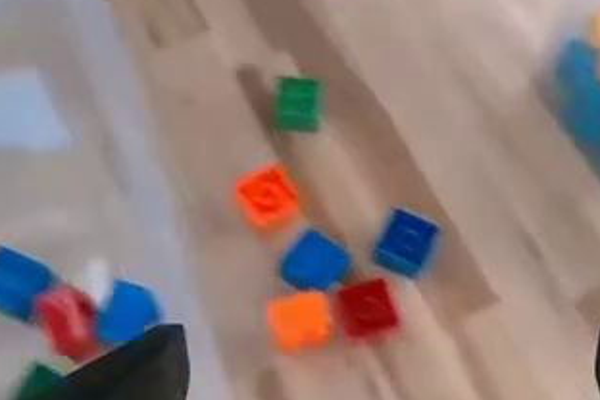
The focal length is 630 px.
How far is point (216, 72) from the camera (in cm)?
44.6
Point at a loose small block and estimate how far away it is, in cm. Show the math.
Position in the image: (320, 270)
Edges: (288, 247), (341, 282)
Apparent size = sqrt((341 - 288)**2 + (282 - 247)**2) = 64 px
Real size ~ 3.8 cm
Depth = focal length * real size / apparent size = 630 * 3.8 / 64 = 37.4 cm
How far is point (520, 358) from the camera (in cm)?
38.3
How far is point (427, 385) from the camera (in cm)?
37.1
